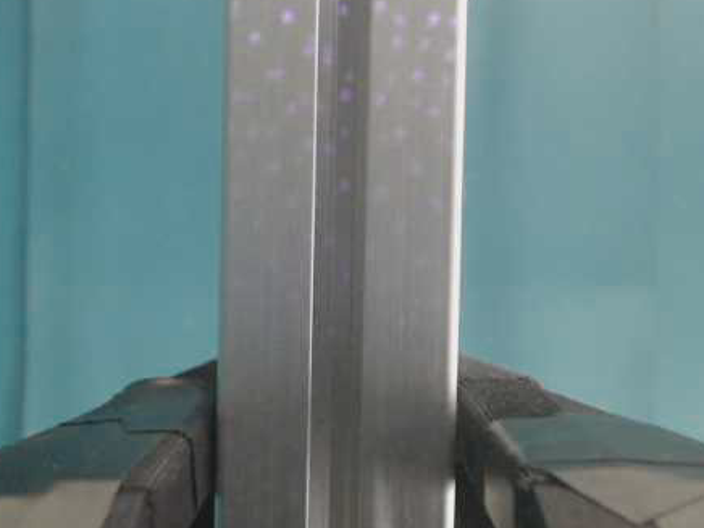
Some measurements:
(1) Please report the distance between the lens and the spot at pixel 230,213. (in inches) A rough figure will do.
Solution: About 5 in.
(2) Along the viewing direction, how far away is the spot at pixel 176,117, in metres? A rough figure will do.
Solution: About 0.54 m.
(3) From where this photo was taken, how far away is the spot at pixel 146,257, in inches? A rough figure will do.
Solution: About 21 in.
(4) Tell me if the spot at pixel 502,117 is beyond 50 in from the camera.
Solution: No.
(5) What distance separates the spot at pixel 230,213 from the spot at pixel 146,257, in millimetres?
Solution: About 428 mm.
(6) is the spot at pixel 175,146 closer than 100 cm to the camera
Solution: Yes.
